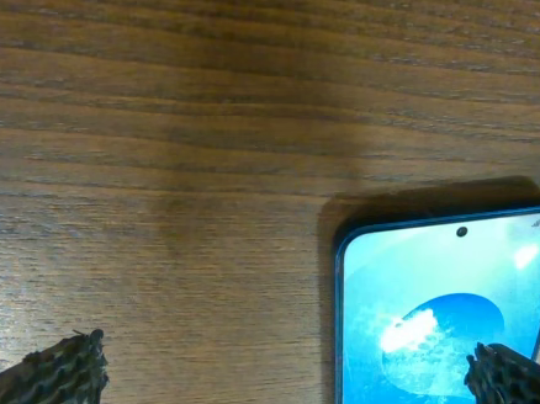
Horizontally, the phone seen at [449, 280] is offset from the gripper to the right.
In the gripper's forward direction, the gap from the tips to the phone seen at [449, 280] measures 0.03 m.
